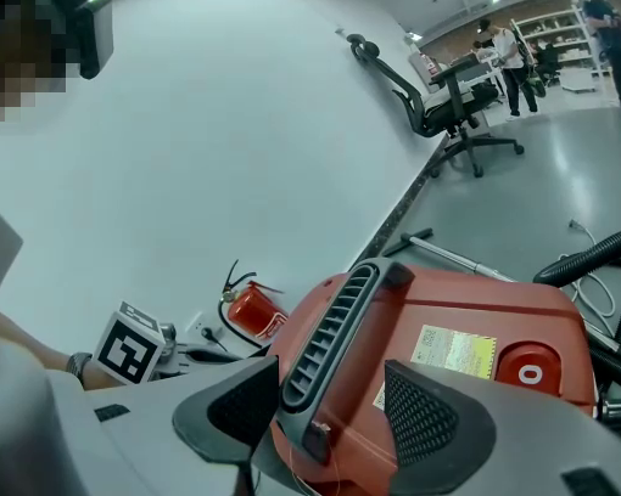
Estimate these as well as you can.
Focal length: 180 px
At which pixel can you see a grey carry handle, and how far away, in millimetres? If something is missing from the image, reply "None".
column 329, row 310, 107 millimetres
